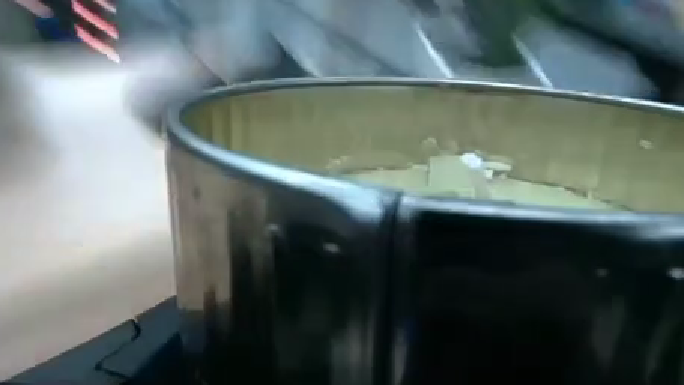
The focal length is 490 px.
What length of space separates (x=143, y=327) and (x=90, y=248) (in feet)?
0.45

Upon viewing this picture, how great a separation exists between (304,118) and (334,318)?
79mm

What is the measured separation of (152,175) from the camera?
0.23 meters

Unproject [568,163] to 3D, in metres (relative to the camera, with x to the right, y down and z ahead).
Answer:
(0.062, -0.008, 0.129)

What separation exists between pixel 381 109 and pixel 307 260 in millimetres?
87

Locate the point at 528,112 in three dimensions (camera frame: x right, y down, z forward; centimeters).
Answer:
(5.1, -2.2, 13.0)

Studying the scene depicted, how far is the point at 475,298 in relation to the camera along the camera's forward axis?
45mm

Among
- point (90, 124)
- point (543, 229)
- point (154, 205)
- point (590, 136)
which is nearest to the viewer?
point (543, 229)

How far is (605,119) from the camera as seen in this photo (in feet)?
0.40

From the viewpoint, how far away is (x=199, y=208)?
6.1 centimetres

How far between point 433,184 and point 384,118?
2.3cm

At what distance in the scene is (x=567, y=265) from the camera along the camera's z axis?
43 mm

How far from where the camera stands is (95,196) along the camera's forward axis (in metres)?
0.22

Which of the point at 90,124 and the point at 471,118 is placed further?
the point at 90,124

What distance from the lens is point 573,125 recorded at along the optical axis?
12.6 cm

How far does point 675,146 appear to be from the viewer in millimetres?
109
